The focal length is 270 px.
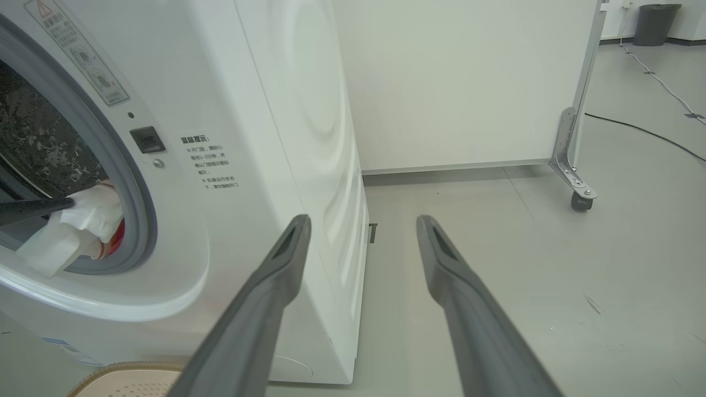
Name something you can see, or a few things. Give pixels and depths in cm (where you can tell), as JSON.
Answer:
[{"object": "caster", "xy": [576, 199], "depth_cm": 73.7}, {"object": "dark bin", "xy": [653, 25]}, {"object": "cable", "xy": [651, 132]}]

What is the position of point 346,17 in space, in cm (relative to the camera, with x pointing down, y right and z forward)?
(-51.6, -0.6, 69.8)

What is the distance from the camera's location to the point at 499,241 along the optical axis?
719 mm

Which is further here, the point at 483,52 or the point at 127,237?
the point at 483,52

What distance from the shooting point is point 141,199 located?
0.272 metres

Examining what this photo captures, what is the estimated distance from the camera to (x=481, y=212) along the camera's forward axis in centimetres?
82.3

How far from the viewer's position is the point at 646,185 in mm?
787

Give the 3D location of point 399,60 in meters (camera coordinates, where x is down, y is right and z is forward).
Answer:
(-0.429, 0.139, 0.740)

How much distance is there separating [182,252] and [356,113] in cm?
66.7

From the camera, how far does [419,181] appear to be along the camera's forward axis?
103.4 cm

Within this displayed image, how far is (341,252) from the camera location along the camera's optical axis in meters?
0.463

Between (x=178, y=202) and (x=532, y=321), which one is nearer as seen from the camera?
(x=178, y=202)

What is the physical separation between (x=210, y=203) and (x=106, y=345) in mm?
465

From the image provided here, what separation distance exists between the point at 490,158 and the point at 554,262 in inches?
14.88

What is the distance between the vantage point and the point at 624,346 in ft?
1.503

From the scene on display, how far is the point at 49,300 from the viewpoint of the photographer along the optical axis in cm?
40.0

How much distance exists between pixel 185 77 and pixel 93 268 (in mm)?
335

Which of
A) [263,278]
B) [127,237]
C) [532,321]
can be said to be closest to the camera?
[263,278]
